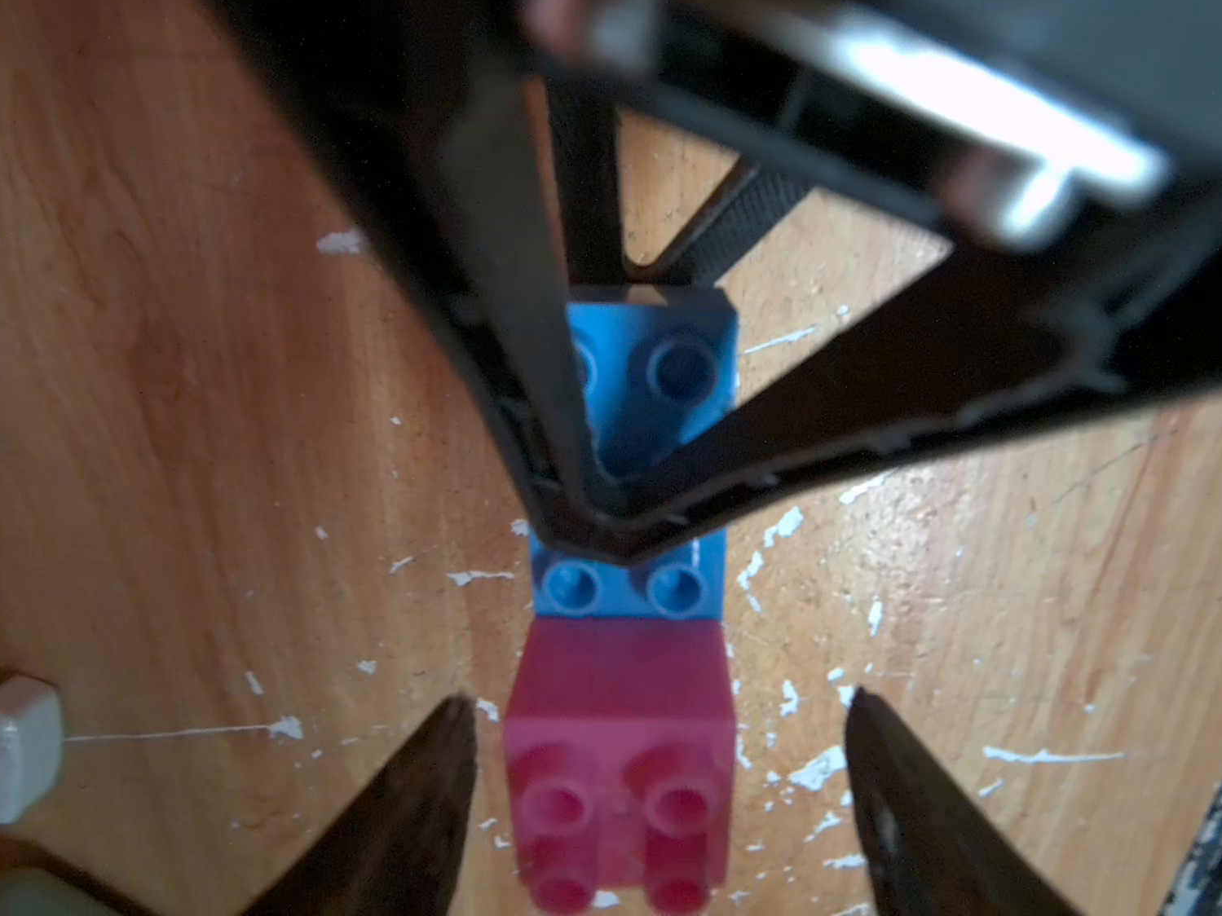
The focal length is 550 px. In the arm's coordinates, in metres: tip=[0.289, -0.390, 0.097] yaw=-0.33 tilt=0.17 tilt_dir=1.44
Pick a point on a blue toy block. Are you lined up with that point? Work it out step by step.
Blue toy block: pixel (629, 615)
Spot straight below the gripper: (654, 720)
Offset right in the image ≈ -0.003 m
Offset up in the image ≈ 0.022 m
Image right, in the arm's axes = (cos(yaw), sin(yaw)) = (cos(-0.33), sin(-0.33)) = (0.946, -0.324)
Image up, in the arm's axes = (-sin(yaw), cos(yaw)) = (0.324, 0.946)
Move = offset right · image right + offset up · image up = -0.003 · (0.946, -0.324) + 0.022 · (0.324, 0.946) = (0.004, 0.022) m
New position = tip + move = (0.289, -0.390) + (0.004, 0.022) = (0.293, -0.368) m
Distance to move = √(0.004² + 0.022²) = 0.022 m
Lined up (within 0.02 m)? 0.022 ≥ 0.02, so no
